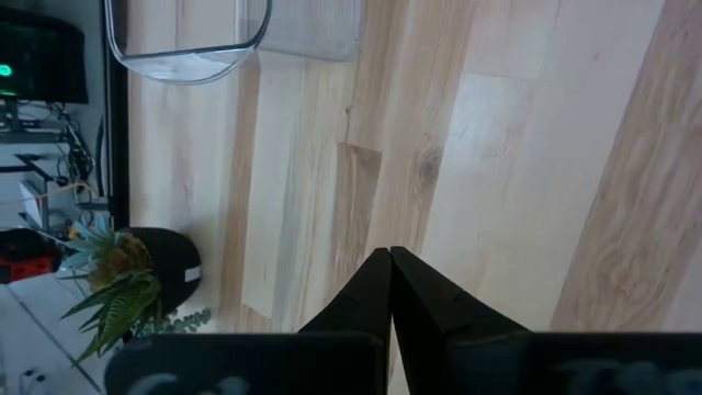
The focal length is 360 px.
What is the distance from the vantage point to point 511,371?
3.8 centimetres

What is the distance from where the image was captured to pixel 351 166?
0.27 metres

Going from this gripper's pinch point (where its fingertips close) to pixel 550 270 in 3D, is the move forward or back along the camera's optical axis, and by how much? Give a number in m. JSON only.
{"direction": "forward", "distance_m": 0.098}

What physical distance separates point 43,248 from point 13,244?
0.601 feet

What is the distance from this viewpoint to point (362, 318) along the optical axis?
0.06 meters

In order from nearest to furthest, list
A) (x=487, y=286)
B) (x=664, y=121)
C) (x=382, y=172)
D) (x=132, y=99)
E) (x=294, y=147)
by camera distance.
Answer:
(x=664, y=121)
(x=487, y=286)
(x=382, y=172)
(x=294, y=147)
(x=132, y=99)

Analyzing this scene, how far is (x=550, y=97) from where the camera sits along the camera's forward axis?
0.19 metres

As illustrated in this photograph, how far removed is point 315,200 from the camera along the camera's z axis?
0.30 metres

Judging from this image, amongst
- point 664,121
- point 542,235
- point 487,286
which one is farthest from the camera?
point 487,286

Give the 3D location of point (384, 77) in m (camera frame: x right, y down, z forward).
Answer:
(0.021, -0.086, 0.246)

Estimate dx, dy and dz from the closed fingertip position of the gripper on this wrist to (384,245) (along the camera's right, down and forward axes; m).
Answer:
(0.012, 0.014, 0.157)

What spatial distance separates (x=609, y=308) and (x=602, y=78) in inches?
4.88

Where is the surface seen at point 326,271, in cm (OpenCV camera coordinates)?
(-2.4, 6.0, 30.1)

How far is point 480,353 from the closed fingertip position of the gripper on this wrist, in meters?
0.06

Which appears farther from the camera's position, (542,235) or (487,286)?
(487,286)

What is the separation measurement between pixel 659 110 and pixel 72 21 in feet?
10.05

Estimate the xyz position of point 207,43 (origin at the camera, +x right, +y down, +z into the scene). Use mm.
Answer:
(-141, -152, 340)

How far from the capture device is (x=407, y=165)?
0.809ft

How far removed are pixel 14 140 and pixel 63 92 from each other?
643mm

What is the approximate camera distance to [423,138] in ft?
0.78

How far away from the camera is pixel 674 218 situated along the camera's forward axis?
0.17 metres

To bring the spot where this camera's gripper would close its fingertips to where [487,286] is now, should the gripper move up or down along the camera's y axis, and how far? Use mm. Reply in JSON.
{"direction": "down", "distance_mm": 36}

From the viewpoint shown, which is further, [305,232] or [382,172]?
[305,232]

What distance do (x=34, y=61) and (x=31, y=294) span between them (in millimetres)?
2513

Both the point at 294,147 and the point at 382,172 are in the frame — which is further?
the point at 294,147

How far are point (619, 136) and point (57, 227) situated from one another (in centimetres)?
380.5

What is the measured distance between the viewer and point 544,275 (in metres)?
0.21
